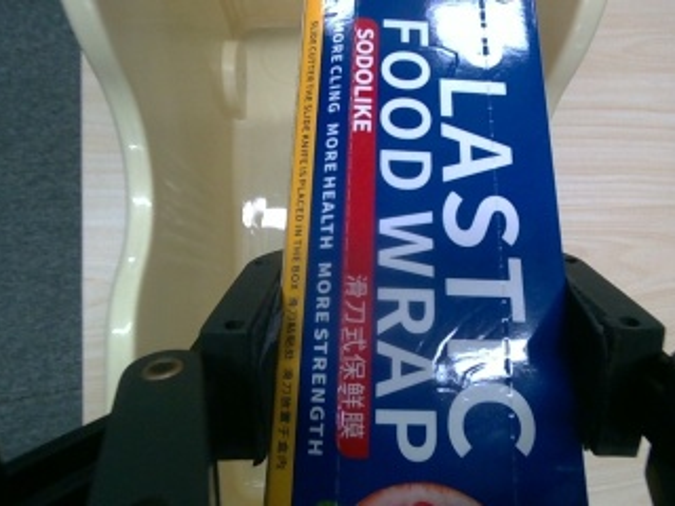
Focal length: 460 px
the box at (427, 243) distance to camera: 8.8 cm.
camera range to pixel (353, 76): 10.4 cm.
pixel (161, 70) depth estimate: 19.8 cm.
pixel (511, 344) distance from the box at (427, 243): 2.4 cm.
depth difference (pixel (353, 119) farther than pixel (446, 426)): 2.1 cm.
pixel (389, 279) distance to camera: 8.6 cm.
pixel (576, 292) depth from viewpoint: 8.3 cm.
spatial distance pixel (353, 76) to pixel (389, 279): 4.9 cm.
